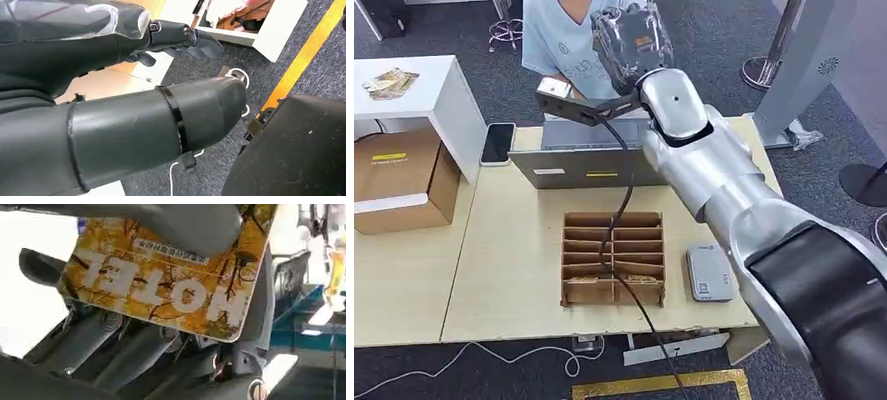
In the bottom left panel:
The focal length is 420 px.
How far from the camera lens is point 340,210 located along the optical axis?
1.793m

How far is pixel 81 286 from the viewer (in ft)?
0.415

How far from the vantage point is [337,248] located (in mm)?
1865

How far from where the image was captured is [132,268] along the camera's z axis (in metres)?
0.123

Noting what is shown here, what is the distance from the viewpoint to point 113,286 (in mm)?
123

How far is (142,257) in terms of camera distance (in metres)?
0.123

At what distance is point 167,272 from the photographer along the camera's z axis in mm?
120
